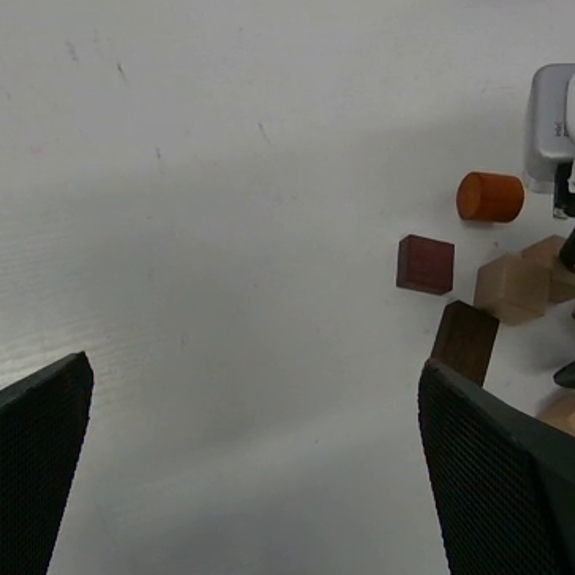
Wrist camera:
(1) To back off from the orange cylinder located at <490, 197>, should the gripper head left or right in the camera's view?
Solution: left
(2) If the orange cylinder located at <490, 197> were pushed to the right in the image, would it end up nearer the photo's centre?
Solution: no
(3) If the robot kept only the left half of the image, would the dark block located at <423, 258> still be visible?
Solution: no
